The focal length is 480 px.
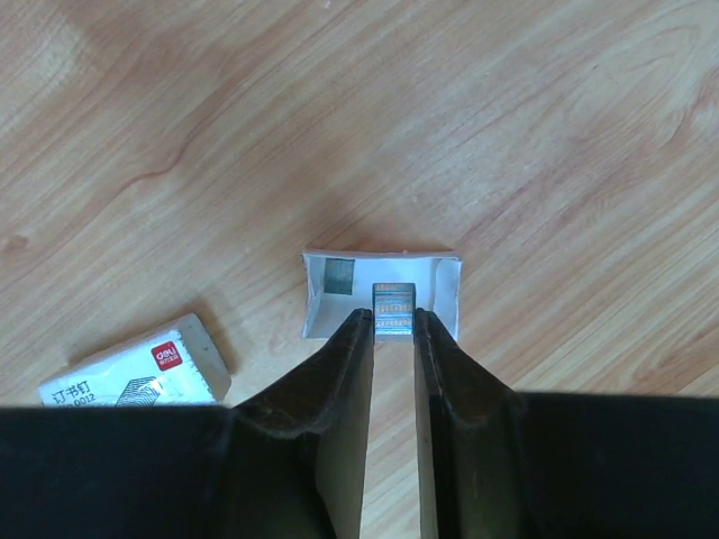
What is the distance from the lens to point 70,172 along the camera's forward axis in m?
0.166

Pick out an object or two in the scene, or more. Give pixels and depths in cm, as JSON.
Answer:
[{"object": "open white tray", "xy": [439, 286], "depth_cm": 17.0}]

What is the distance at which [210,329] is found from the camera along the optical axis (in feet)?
0.595

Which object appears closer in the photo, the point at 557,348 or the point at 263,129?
the point at 263,129

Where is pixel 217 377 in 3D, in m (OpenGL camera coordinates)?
(-0.050, -0.038, -0.174)

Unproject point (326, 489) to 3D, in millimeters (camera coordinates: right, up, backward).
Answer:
(-5, -31, -69)

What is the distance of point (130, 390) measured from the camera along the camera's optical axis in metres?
0.166

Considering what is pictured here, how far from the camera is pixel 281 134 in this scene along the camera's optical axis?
0.163 m

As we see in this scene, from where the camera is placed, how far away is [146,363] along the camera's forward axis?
0.164 meters

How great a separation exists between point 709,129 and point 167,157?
0.188 metres

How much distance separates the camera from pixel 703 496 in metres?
0.029

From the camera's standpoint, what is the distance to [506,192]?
6.57 inches

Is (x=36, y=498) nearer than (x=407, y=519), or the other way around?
(x=36, y=498)

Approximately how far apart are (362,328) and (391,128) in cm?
7.1

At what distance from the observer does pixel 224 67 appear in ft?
0.516

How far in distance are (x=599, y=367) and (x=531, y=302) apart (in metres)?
0.041

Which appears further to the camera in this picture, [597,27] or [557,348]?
[557,348]

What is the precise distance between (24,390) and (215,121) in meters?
0.125
